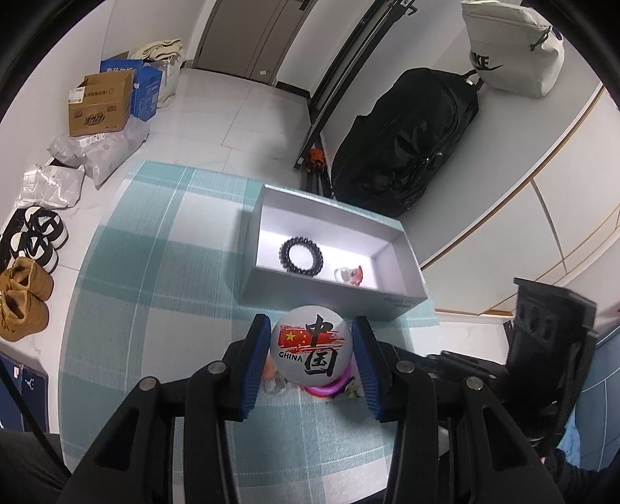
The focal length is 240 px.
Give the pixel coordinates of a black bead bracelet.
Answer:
[298, 256]

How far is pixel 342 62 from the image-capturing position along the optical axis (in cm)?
142.6

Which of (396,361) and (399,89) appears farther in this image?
(399,89)

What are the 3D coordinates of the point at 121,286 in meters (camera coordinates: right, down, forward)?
(-0.165, 0.019, 0.161)

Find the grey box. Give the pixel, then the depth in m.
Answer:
[329, 289], 0.195 m

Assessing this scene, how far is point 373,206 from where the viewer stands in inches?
21.81

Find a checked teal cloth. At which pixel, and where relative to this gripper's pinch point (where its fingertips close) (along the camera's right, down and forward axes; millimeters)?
[155,310], offset (-130, 4, 38)

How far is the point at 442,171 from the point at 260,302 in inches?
20.61

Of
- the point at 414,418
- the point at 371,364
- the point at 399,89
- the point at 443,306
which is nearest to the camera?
the point at 414,418

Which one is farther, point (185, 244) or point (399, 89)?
point (399, 89)

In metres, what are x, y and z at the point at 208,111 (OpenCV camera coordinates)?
(-0.623, -0.945, 1.156)

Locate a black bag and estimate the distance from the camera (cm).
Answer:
[403, 143], 42.7 cm

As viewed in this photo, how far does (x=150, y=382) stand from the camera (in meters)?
0.063

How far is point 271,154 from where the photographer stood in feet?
3.754

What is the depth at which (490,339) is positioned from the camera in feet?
4.001

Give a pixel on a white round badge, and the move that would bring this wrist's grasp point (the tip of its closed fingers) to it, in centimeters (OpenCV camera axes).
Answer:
(312, 347), offset (0.1, 0.6, -1.7)

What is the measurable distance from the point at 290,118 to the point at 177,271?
1.705 metres

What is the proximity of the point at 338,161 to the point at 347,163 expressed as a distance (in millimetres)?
60

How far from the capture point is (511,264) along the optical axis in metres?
0.581

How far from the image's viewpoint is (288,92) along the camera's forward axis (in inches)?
76.16

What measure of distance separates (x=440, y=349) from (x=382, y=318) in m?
0.121

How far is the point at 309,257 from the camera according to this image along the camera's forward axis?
0.901ft

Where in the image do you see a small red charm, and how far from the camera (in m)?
(355, 275), 0.276 m
